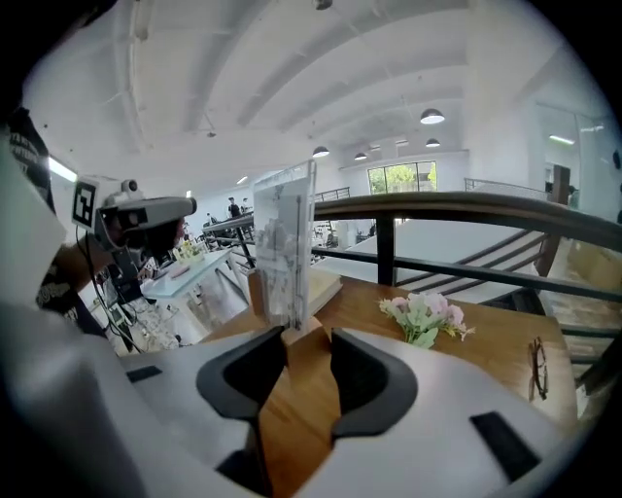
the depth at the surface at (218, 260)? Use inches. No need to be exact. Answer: 49
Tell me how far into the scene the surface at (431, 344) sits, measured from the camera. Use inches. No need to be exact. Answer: 9
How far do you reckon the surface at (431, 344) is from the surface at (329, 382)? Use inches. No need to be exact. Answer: 8
